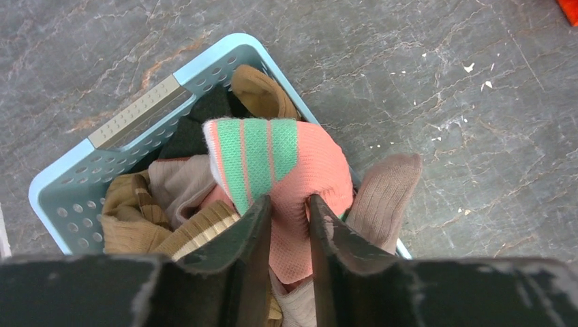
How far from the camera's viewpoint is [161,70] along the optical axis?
29.8cm

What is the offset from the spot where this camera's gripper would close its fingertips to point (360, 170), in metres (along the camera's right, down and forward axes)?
(0.069, -0.013, 0.145)

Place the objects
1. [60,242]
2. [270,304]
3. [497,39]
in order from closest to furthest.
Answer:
[270,304]
[60,242]
[497,39]

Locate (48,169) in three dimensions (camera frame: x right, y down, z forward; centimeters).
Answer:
(-18.3, 0.3, 21.8)

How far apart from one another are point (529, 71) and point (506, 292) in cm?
34.9

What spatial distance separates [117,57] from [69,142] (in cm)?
10.1

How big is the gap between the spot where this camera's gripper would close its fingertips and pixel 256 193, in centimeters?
1.7

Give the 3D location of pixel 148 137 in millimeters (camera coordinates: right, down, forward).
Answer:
(-126, -23, 254)

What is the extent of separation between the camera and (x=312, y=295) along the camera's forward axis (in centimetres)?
15.9

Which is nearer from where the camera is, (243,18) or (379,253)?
(379,253)

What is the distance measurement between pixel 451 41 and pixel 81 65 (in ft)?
1.23

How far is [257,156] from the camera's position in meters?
0.14

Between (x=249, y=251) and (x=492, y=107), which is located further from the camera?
(x=492, y=107)

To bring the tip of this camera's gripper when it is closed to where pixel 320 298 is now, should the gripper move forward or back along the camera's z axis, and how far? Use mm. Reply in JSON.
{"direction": "back", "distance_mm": 50}

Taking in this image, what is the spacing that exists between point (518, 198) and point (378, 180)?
203 millimetres

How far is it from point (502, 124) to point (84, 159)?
373mm

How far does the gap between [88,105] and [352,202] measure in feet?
0.94

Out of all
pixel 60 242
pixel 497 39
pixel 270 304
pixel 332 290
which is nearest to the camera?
pixel 332 290

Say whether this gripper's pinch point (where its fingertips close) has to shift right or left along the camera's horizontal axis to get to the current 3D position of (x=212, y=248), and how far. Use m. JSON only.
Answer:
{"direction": "left", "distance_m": 0.021}

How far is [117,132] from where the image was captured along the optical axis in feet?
0.71

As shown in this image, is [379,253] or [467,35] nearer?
[379,253]

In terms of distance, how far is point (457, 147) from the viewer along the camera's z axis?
0.29 meters

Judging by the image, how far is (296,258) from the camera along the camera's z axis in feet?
0.46

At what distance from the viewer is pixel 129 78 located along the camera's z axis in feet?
0.98

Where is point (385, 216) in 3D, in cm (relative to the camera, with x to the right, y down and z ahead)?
(5.6, 3.2, 18.0)

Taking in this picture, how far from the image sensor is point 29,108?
0.990 feet

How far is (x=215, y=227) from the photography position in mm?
159
